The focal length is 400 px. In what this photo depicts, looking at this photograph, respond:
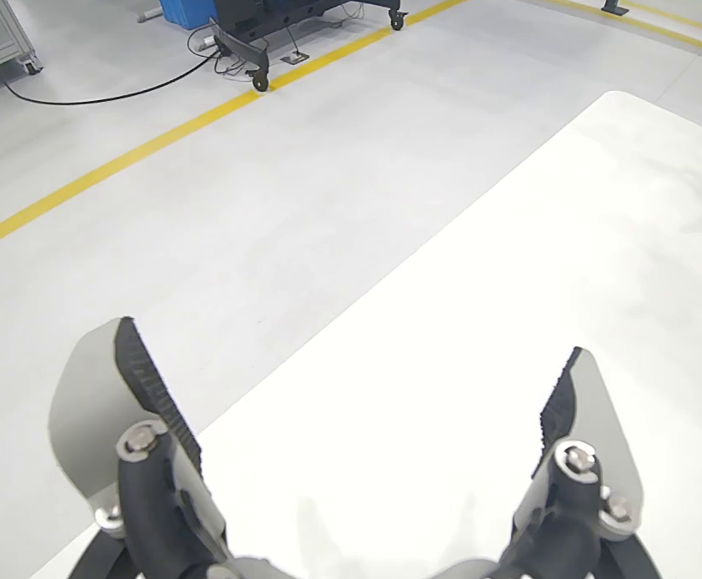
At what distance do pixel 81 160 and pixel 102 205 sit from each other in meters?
0.360

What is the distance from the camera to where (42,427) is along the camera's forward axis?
957 mm

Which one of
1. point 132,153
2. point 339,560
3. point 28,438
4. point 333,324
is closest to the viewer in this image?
point 339,560

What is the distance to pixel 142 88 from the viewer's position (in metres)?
2.090

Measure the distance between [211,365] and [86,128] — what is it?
1483mm

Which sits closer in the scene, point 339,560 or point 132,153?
point 339,560

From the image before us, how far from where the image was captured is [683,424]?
0.314 m

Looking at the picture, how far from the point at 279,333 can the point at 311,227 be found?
428 millimetres

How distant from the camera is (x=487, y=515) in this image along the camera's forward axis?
27.1 centimetres

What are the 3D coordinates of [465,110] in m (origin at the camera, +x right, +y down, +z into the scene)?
(0.509, -0.792, 1.820)

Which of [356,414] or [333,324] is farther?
[333,324]

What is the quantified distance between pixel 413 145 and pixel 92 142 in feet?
4.521

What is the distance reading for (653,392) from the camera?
1.095ft

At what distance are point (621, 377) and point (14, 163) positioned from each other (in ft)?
7.372

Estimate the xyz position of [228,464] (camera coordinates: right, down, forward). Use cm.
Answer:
(-9.2, 13.1, 29.0)

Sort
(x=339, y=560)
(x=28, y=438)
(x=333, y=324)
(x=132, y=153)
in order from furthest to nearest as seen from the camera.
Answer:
1. (x=132, y=153)
2. (x=28, y=438)
3. (x=333, y=324)
4. (x=339, y=560)

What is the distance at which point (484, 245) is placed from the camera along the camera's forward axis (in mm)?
447

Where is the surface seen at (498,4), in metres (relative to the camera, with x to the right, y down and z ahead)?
(0.950, -1.841, 2.650)

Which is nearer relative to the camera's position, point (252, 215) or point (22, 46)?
point (252, 215)

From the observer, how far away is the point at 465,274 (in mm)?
422

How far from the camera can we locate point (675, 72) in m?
2.043

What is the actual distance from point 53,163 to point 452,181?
5.334ft

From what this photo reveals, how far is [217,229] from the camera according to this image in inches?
54.95
